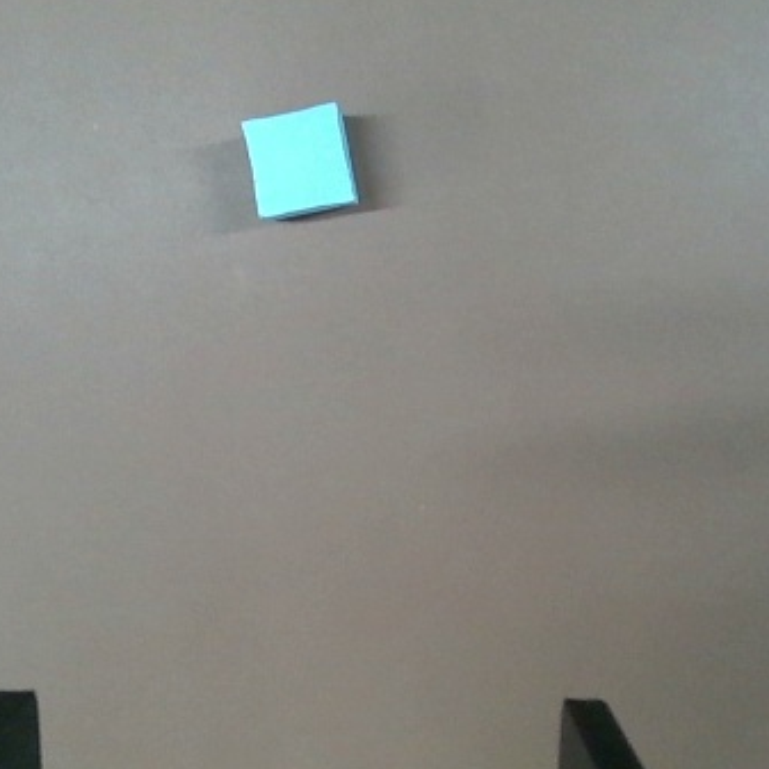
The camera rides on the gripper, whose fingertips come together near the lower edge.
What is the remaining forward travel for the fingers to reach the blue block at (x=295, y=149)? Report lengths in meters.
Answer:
0.39
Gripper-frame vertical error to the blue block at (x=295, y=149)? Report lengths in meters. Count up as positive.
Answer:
0.19
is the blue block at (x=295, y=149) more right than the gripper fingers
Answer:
No
